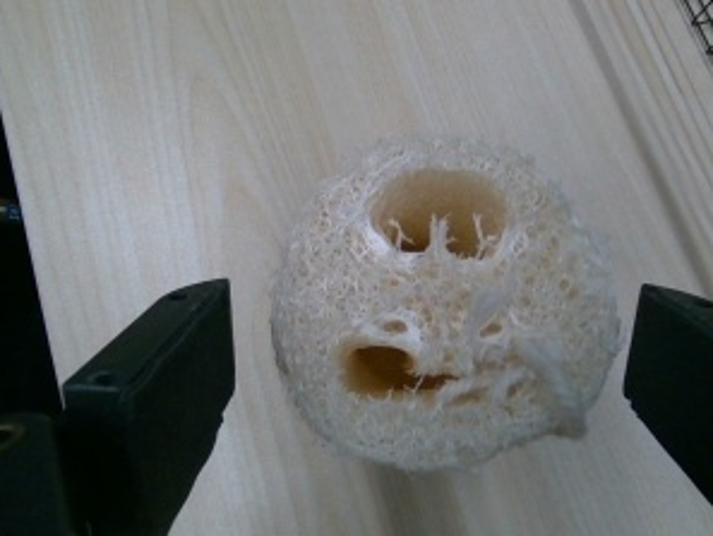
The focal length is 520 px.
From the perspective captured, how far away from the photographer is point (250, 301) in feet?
0.561

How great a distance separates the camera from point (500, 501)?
0.512ft

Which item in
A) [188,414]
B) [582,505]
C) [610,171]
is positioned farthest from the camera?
[610,171]

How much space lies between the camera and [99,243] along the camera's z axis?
0.577 feet

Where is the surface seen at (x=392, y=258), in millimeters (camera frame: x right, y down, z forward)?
(7, -2, 94)

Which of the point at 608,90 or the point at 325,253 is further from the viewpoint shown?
the point at 608,90

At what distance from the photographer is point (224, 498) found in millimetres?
160

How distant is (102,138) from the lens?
18.3 centimetres

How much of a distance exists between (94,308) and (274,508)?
8.5cm

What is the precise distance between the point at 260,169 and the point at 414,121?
5.6cm

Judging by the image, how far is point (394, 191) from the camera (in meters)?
0.098

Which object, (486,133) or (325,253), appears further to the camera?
(486,133)

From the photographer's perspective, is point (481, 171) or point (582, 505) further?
point (582, 505)

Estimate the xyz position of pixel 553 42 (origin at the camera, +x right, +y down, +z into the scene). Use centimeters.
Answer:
(7.1, -8.2, 18.6)

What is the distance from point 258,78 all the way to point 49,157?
7.6 centimetres

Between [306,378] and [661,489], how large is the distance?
13.0 cm

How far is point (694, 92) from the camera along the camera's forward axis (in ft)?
0.590

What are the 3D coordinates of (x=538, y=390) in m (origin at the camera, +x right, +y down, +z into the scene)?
(0.030, 0.020, 0.083)

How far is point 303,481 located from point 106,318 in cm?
8.2

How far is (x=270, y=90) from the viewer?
18.5 centimetres

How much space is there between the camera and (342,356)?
90 mm

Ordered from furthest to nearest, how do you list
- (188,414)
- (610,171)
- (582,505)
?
1. (610,171)
2. (582,505)
3. (188,414)

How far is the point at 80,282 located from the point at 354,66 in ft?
0.388
